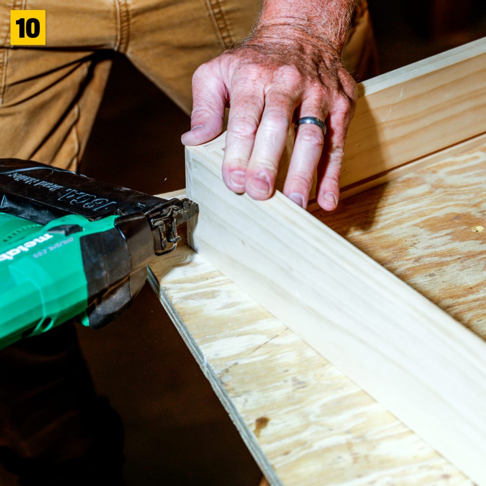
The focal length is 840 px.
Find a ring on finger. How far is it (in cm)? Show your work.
Pixel: (311, 122)
Opposite edges: (295, 121), (325, 125)
Apparent size = √((325 − 295)² + (125 − 121)²) = 30 px
Real size ≈ 2.1 cm
Distance = focal length × real size ÷ apparent size = 840 × 2.1 ÷ 30 = 58.8 cm
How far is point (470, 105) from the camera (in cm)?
67.8
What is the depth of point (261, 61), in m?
0.608
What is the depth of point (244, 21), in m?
0.851
